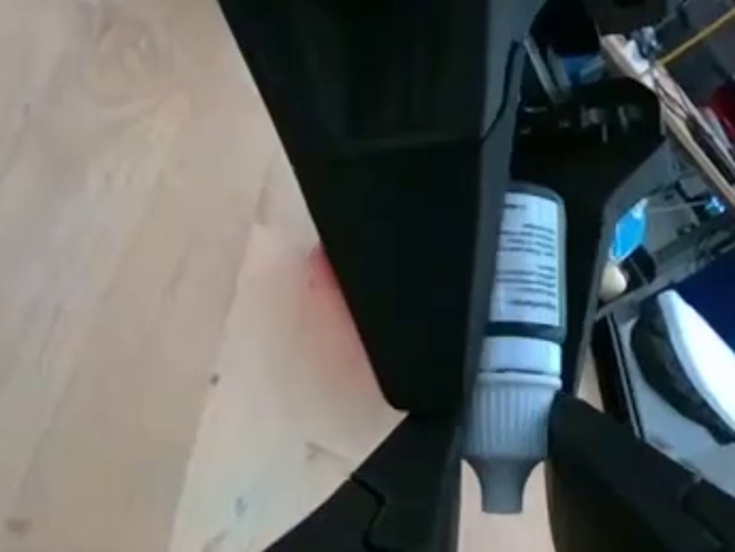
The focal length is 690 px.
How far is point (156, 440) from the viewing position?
0.784ft

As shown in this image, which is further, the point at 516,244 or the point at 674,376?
the point at 674,376

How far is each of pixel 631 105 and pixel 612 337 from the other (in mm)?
378

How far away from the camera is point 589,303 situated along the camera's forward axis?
154mm

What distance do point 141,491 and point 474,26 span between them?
7.48 inches

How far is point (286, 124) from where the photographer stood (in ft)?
0.331

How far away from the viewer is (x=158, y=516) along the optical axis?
0.225m

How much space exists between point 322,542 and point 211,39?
0.372 meters

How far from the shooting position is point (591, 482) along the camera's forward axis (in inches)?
2.97

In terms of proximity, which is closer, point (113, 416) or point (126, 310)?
point (113, 416)

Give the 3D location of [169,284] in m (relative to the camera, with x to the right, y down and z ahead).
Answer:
(-0.077, 0.004, 0.278)

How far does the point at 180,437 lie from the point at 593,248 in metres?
0.160

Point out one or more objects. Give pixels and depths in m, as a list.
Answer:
- tube (518, 331): 0.101 m

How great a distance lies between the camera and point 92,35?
32.5cm

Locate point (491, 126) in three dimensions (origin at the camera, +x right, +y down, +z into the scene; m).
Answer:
(0.017, -0.020, 0.092)

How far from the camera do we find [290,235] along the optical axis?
13.67 inches

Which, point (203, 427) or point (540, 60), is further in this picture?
point (203, 427)

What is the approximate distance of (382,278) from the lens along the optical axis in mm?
97
